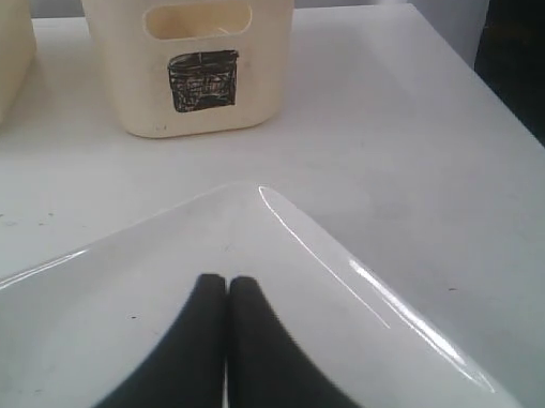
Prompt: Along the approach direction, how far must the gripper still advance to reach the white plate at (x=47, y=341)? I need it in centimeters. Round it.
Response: 15 centimeters in the pointing direction.

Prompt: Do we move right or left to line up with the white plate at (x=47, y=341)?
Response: Easy: left.

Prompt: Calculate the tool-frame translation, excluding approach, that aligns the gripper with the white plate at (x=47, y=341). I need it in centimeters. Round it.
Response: Shift 10 centimeters to the left and 13 centimeters down.

